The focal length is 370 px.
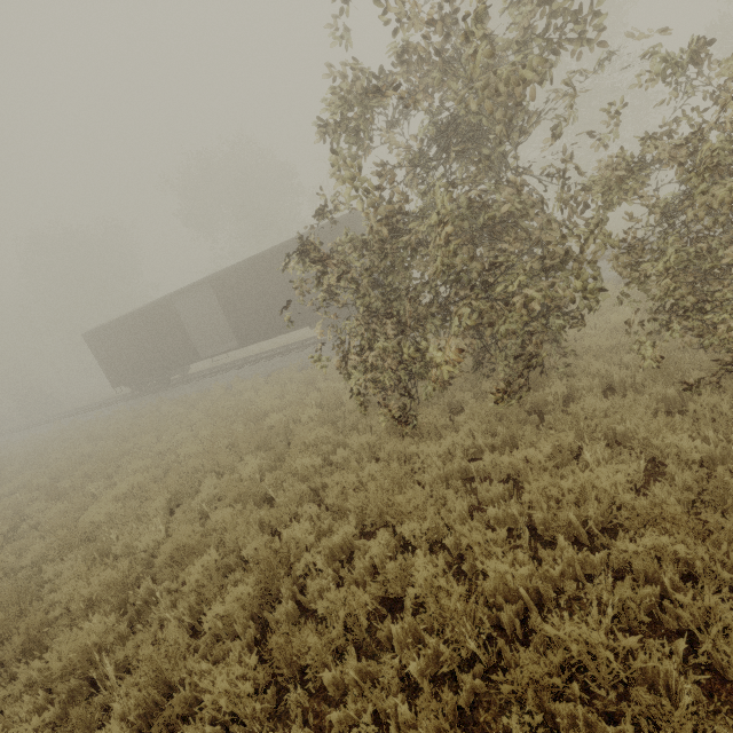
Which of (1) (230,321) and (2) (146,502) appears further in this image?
(1) (230,321)

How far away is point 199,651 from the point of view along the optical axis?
4289 mm

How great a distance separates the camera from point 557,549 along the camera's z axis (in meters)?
3.86

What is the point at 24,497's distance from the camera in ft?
38.8

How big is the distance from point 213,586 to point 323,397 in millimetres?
6267

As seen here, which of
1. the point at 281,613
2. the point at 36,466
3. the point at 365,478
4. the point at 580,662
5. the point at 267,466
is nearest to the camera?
the point at 580,662

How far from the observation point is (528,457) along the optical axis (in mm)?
4852

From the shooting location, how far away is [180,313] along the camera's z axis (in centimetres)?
2320

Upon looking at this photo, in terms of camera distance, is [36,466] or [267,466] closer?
[267,466]

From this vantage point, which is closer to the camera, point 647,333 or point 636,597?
point 636,597

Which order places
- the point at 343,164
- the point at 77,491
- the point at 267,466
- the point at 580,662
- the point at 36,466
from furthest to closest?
the point at 36,466
the point at 77,491
the point at 267,466
the point at 343,164
the point at 580,662

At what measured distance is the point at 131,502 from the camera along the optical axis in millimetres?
8781

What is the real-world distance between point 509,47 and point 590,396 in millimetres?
5277

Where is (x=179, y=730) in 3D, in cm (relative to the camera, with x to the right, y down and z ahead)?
(-181, 351, 354)

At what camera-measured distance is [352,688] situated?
11.4 ft

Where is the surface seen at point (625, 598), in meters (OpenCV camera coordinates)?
(2.25, 2.02, 3.19)

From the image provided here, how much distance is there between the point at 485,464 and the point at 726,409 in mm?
2948

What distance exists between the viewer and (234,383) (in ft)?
57.6

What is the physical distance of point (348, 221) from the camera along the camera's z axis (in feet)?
47.3

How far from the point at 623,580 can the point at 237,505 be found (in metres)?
6.24

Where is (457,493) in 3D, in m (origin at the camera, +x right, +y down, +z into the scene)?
(1.27, 1.77, 5.12)

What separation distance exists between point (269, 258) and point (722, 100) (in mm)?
14814
